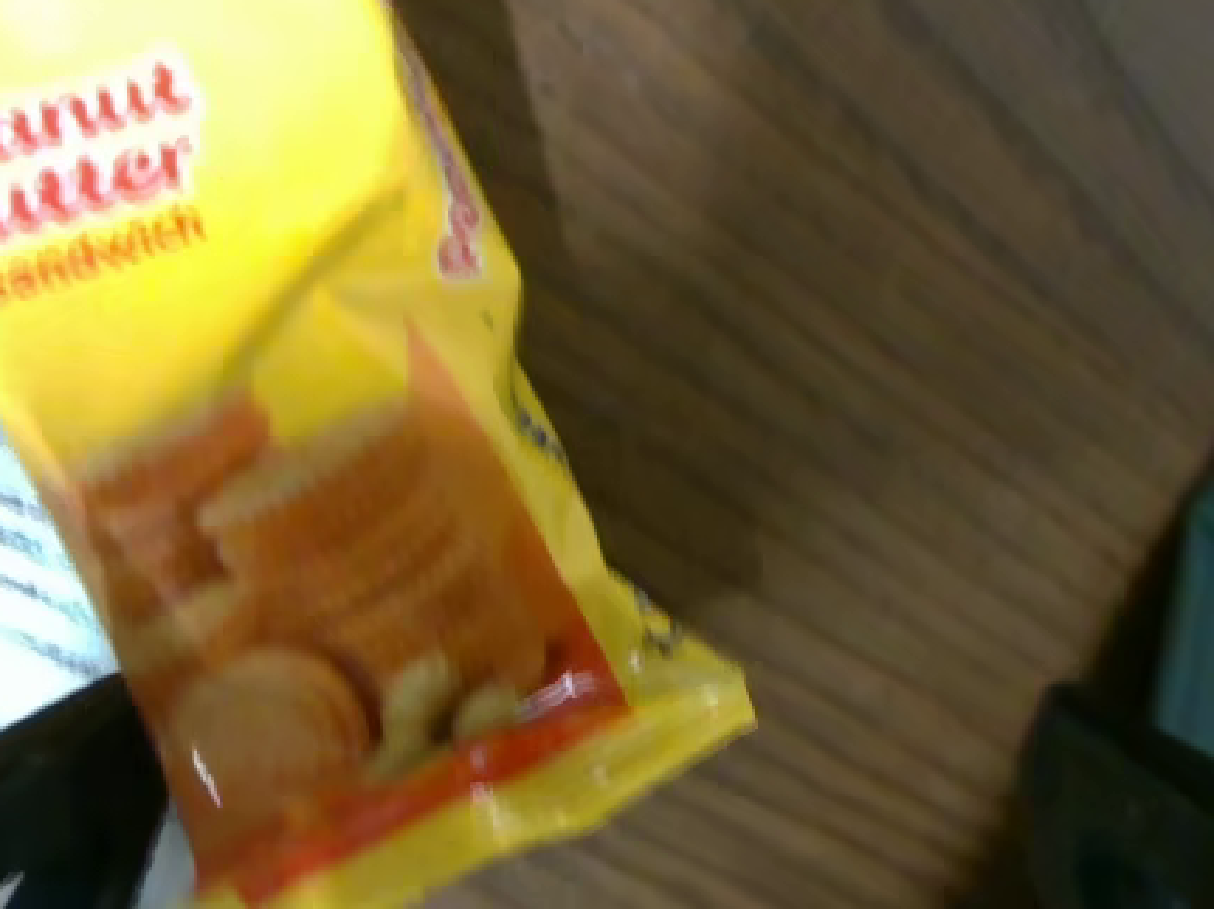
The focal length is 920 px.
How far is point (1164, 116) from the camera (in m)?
0.122
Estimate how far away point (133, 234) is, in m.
0.068
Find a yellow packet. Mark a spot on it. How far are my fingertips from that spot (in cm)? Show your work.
Where the fingertips would meet: at (581, 726), depth ≈ 9.5 cm
Yellow packet: at (91, 88), depth ≈ 6.5 cm
Forward = object depth - fingertip depth = 6.5 - 9.5 = -3.0 cm
Right of the fingertips ≈ -3.5 cm
Down from the fingertips ≈ -5.6 cm
Distance = √(forward² + right² + down²) = √((-3.0)² + (-3.5)² + (-5.6)²) = 7.3 cm
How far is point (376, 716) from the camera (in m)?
0.079
